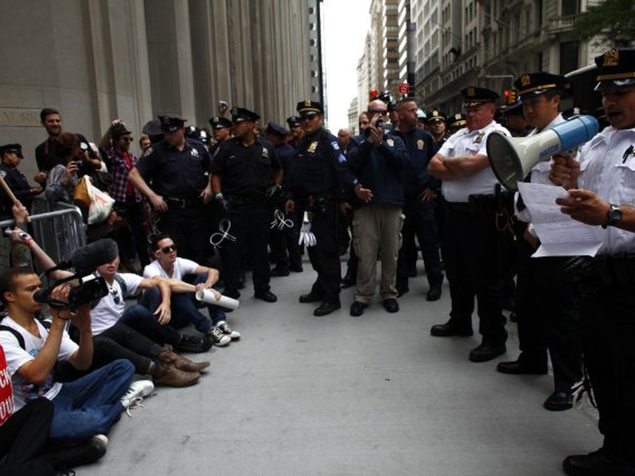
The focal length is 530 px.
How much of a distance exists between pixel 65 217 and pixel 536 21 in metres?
45.6

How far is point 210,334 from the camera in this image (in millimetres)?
4888

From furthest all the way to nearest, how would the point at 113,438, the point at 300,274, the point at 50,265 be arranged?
the point at 300,274 → the point at 50,265 → the point at 113,438

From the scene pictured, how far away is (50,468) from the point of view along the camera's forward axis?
2.71m

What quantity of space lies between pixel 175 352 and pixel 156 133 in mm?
3707

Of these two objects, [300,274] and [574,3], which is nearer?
[300,274]

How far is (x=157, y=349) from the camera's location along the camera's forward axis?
4.06m

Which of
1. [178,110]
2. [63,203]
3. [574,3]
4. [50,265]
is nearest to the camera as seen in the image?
[50,265]

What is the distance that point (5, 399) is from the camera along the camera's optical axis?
2.82 m

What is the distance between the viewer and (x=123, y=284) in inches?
181

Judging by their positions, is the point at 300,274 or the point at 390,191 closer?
the point at 390,191

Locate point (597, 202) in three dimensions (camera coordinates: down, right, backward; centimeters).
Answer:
(-15, 116, -216)

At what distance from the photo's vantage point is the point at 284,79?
3750 centimetres

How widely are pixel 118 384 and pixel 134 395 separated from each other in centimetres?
25

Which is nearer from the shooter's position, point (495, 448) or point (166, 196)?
point (495, 448)

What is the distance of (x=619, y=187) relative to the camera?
236 cm

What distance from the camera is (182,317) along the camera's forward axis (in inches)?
198

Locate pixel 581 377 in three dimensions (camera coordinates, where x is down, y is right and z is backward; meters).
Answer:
(0.95, 1.79, -3.55)

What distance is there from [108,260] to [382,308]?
3.59m

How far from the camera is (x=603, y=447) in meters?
2.76

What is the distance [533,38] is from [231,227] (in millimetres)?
42884

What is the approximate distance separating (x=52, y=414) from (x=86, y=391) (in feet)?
1.54

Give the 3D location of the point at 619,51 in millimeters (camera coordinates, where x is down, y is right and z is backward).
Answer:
(-844, 1366, -2353)
